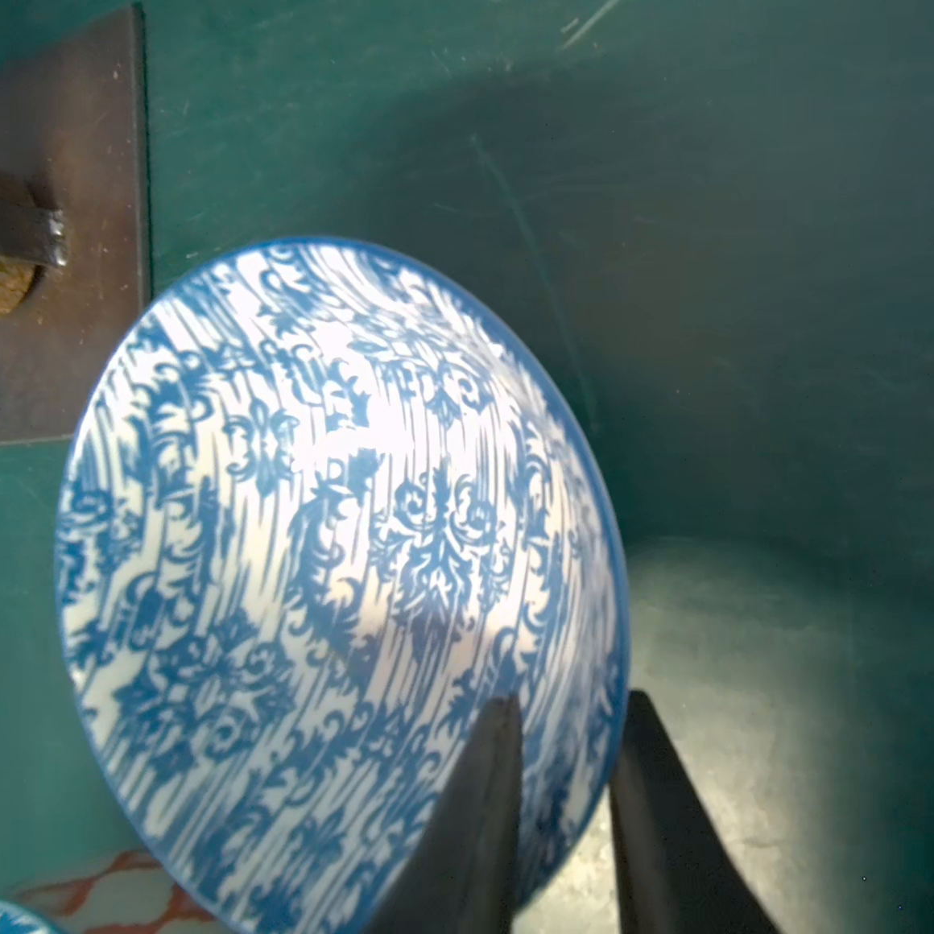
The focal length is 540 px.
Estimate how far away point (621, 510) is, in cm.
13.6
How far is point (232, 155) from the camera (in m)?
0.182
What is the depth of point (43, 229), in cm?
19.8
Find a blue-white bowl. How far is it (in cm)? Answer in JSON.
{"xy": [338, 543], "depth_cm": 13.8}
